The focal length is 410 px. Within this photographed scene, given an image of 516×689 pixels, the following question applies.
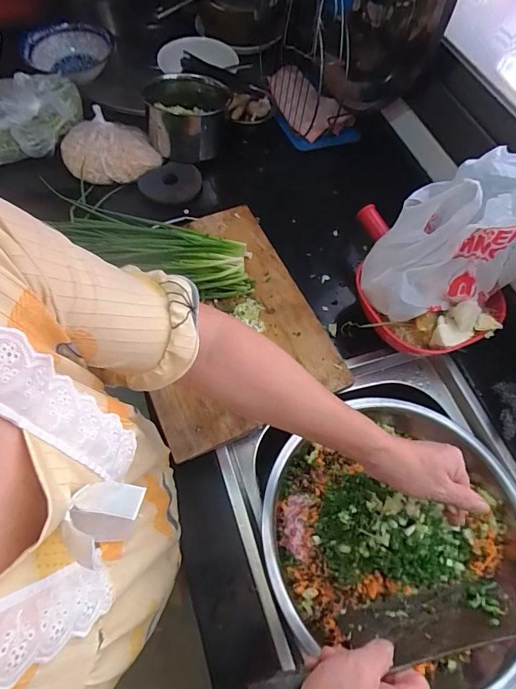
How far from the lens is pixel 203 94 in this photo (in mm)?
846

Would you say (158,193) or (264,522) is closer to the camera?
(264,522)

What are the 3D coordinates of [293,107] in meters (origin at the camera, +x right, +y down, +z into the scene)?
(0.079, -0.524, 0.904)

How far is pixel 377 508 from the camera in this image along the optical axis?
50.4 cm

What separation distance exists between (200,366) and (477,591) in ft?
1.17

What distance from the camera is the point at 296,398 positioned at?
0.39 metres

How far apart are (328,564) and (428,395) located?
1.013 ft

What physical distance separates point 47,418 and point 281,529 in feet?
1.34

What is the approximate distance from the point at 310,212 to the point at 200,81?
351 millimetres

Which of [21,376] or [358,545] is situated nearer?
[21,376]

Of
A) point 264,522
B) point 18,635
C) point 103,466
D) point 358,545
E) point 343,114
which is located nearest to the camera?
point 18,635

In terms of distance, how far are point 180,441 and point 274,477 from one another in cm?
14.2

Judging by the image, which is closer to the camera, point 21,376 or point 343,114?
point 21,376

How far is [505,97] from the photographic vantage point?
60.9 centimetres

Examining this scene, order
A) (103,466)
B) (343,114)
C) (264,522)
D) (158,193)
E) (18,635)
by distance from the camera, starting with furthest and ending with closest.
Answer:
(343,114) > (158,193) > (264,522) > (103,466) > (18,635)

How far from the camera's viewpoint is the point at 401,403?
0.65 m

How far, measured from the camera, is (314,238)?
770mm

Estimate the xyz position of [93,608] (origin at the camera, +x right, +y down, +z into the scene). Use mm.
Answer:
(-108, 173, 267)

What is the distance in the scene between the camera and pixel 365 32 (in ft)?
2.63

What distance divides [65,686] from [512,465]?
1.950 ft

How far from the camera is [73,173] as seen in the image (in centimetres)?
76.9

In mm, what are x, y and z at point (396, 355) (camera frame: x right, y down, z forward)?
(230, 18, 676)

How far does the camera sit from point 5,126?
75.1 cm
